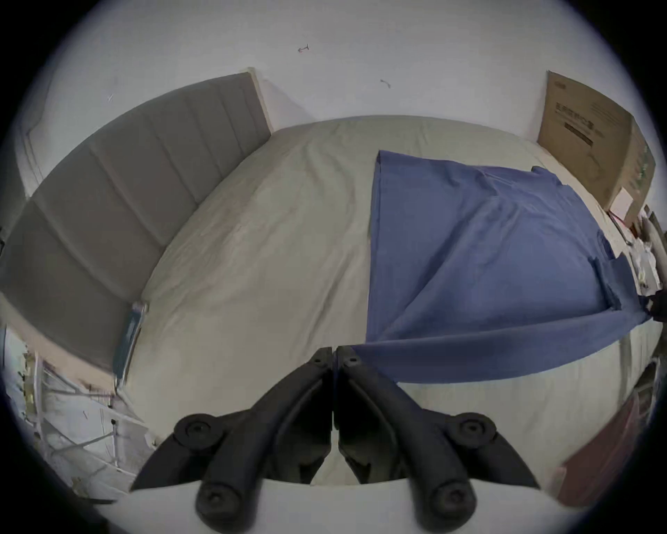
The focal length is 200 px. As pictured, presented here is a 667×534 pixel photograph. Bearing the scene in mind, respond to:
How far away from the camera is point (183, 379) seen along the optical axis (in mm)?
180

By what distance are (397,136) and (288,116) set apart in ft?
2.041

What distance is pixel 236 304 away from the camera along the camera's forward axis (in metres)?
0.237

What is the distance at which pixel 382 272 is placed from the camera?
0.754 feet

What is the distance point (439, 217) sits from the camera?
267mm

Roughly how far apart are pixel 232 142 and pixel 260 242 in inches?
21.15

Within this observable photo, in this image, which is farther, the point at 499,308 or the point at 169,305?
the point at 169,305

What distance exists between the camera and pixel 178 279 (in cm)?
28.9

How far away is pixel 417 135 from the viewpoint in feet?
1.654

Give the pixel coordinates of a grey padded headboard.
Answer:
[108,202]

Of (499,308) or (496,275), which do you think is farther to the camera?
(496,275)

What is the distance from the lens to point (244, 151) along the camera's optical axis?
62.3cm

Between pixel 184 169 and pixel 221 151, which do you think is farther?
pixel 221 151

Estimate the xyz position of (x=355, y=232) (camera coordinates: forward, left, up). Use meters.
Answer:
(0.277, -0.031, 0.051)

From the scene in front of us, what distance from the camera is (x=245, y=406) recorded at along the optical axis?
0.523 feet

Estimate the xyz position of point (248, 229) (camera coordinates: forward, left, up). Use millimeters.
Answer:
(328, 152, 68)

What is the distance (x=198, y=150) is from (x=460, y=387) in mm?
736

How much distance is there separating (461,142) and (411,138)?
0.172 m
